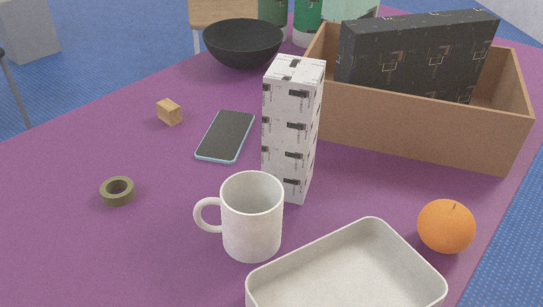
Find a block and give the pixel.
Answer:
[169, 112]

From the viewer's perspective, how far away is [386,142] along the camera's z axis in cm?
74.3

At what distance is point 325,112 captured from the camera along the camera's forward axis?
2.441ft

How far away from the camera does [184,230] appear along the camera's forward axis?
607 millimetres

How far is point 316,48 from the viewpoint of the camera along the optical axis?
0.862m

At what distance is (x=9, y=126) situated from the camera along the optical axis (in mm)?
2283

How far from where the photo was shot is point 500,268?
1659mm

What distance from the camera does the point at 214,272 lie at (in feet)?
1.817

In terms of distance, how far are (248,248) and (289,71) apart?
0.232m

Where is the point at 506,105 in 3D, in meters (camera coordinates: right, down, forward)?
(0.427, -0.087, 0.774)

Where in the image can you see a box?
[291,121]

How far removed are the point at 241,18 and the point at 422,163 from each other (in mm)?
568

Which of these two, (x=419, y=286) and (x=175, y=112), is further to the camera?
(x=175, y=112)

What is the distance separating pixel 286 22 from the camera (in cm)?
108.2

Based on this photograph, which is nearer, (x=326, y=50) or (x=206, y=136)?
(x=206, y=136)

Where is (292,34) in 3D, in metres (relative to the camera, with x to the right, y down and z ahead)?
(0.056, -0.318, 1.141)

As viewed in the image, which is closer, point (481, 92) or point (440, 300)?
point (440, 300)

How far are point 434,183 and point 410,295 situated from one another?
230 millimetres

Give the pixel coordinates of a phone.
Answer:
(225, 137)

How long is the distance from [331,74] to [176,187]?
0.474 m
